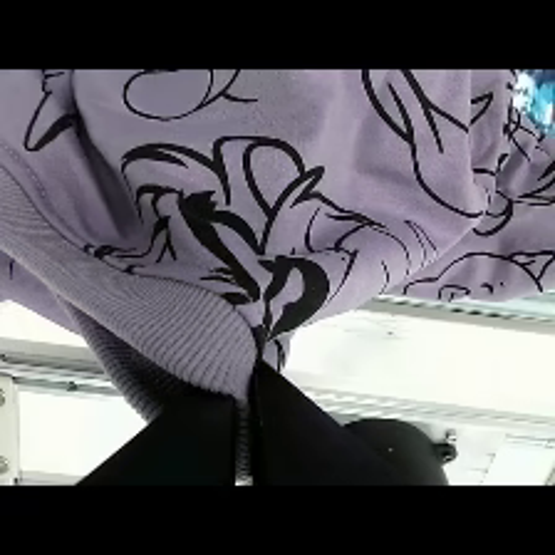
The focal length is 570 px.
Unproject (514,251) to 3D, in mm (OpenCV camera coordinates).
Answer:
(161, -34, 336)

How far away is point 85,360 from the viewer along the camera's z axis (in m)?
0.42

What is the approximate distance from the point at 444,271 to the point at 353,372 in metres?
0.11

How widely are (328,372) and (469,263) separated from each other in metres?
0.13

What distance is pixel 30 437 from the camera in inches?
17.97

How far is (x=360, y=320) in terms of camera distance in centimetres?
40.2

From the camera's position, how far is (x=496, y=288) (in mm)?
345

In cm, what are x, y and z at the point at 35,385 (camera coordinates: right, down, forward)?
(-15.5, 5.8, 43.1)

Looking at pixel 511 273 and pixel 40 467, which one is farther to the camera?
pixel 40 467

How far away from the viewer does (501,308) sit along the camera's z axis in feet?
1.30

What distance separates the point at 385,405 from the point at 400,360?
0.04 metres

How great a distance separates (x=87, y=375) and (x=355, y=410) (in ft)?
0.67

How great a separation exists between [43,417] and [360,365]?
0.25 m

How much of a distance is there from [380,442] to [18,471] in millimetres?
294

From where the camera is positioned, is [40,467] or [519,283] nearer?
[519,283]

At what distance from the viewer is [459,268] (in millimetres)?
344

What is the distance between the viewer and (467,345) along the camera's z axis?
0.41 m

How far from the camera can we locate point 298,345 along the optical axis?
412 mm

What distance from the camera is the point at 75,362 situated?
42.0cm

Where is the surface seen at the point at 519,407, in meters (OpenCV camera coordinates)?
(0.212, 0.076, 0.435)
